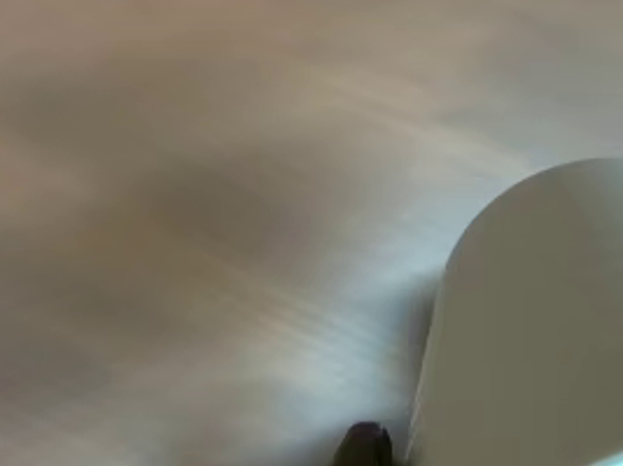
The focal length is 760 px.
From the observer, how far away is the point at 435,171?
1.332ft

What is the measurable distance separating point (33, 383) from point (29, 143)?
11.9 cm

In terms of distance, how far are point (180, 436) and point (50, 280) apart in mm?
102

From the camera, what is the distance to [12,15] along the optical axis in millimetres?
401

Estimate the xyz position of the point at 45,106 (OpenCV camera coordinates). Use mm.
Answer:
(-133, -65, 400)

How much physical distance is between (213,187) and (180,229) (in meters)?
0.03

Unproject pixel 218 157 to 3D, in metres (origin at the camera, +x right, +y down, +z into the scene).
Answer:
(-0.047, -0.040, 0.403)

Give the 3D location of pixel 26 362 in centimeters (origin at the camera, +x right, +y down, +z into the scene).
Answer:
(-13.8, 6.3, 39.7)

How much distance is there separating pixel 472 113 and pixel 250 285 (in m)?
0.15

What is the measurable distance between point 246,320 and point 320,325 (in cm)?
3.8

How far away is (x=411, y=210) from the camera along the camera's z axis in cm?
40.5

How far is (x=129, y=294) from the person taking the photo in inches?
15.74

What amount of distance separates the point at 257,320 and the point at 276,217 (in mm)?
54

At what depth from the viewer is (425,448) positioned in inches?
3.24

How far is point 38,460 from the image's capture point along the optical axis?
397 millimetres

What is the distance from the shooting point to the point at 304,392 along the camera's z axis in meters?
0.40

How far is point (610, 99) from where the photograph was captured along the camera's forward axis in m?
0.41

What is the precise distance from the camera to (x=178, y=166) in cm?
40.2
